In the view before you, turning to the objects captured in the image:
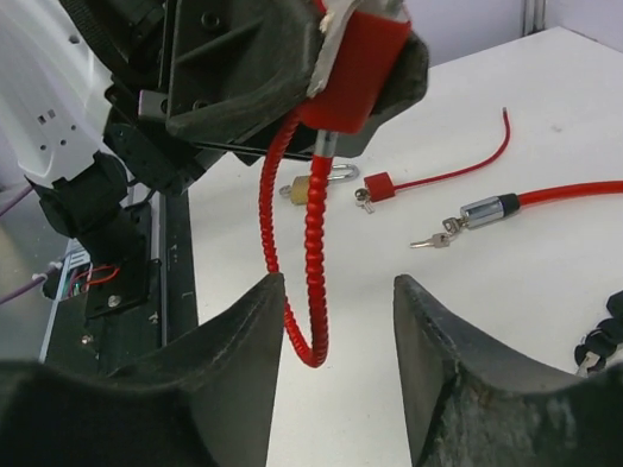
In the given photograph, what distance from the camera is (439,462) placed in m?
0.07

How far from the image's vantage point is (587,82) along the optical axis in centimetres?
64.8

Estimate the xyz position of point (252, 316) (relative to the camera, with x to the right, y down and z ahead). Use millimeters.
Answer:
(-13, 18, 104)

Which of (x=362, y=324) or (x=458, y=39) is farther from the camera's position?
(x=458, y=39)

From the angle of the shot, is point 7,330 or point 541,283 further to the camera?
point 7,330

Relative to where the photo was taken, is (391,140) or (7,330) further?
(391,140)

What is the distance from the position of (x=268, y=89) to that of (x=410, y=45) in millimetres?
33

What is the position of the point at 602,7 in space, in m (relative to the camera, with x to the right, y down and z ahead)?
(0.458, -0.356, 0.693)

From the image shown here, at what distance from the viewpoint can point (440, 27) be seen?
827 mm

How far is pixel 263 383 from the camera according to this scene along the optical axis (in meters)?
0.11

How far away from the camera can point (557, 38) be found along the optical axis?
76.9 cm

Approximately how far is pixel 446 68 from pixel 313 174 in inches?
29.38

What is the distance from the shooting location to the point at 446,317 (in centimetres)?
10.2

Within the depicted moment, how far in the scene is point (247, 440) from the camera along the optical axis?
3.47 inches

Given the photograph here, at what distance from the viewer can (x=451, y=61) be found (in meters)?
0.80

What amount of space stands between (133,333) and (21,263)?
0.845ft

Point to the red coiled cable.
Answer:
(315,245)
